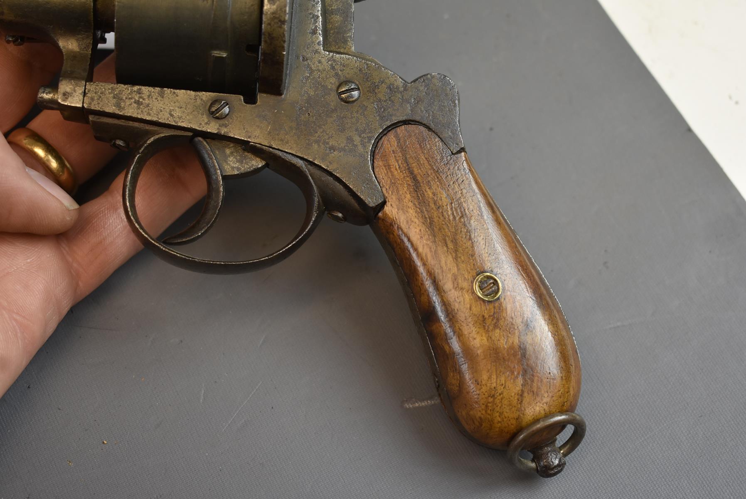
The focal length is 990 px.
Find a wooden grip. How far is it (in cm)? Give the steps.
Location: (447, 303)
Edges: (398, 127), (542, 442)
Apparent size = sqrt((542 - 398)**2 + (442 - 127)**2) = 346 px
Physical size ~ 8.9 cm
Distance from the camera = focal length * physical size / apparent size = 990 * 8.9 / 346 = 25.5 cm
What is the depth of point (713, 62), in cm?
33.1
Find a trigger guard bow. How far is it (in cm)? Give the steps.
Location: (215, 199)
Edges: (122, 195), (319, 220)
Apparent size = sqrt((319 - 122)**2 + (220 - 195)**2) = 199 px
Physical size ~ 5.3 cm
Distance from the camera = focal length * physical size / apparent size = 990 * 5.3 / 199 = 26.4 cm
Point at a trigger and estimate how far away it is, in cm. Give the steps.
Location: (215, 174)
Edges: (185, 243), (235, 144)
Apparent size = sqrt((235 - 185)**2 + (243 - 144)**2) = 111 px
Physical size ~ 2.9 cm
Distance from the camera = focal length * physical size / apparent size = 990 * 2.9 / 111 = 25.9 cm
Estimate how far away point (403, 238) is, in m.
0.256
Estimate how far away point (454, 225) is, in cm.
25.5
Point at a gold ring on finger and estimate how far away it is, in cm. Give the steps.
Location: (46, 157)
Edges: (15, 130), (77, 187)
Apparent size = sqrt((77 - 15)**2 + (187 - 130)**2) = 84 px
Physical size ~ 2.5 cm
Distance from the camera = focal length * physical size / apparent size = 990 * 2.5 / 84 = 29.5 cm
